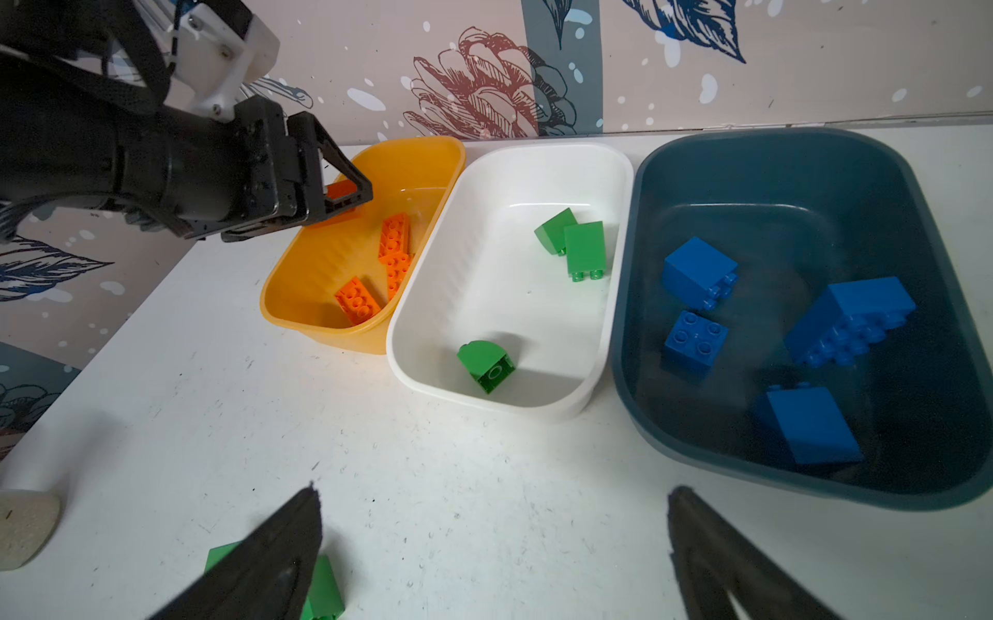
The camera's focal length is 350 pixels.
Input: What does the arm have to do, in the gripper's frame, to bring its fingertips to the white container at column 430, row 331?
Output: left: 5.4 centimeters; down: 7.1 centimeters; forward: 20.3 centimeters
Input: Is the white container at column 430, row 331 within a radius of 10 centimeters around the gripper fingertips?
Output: no
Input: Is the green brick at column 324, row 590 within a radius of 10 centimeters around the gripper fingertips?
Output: no
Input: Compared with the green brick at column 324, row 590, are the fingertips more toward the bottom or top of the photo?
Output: top
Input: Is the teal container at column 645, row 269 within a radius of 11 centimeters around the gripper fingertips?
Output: no
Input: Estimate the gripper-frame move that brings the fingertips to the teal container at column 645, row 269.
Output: right: 13.3 centimeters; down: 2.3 centimeters; forward: 21.8 centimeters
